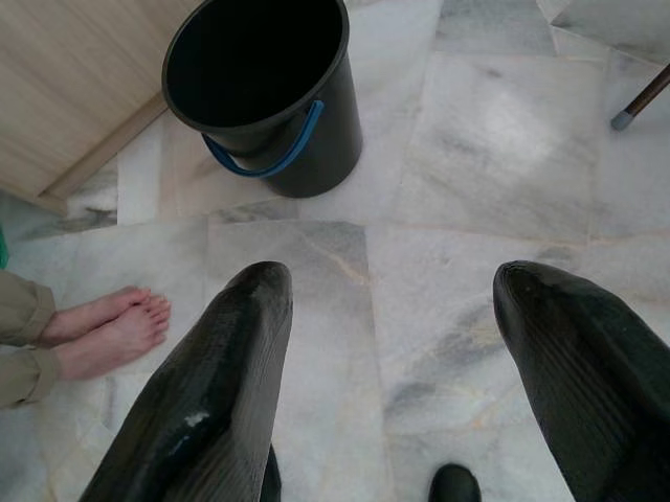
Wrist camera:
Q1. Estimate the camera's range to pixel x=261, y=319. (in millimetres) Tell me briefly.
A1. That's 72 millimeters.

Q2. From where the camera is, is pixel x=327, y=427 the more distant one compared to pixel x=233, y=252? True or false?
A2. false

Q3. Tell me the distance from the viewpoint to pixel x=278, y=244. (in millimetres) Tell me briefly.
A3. Roughly 805 millimeters from the viewpoint.

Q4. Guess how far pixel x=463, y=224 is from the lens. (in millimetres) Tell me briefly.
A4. It's about 725 millimeters away.

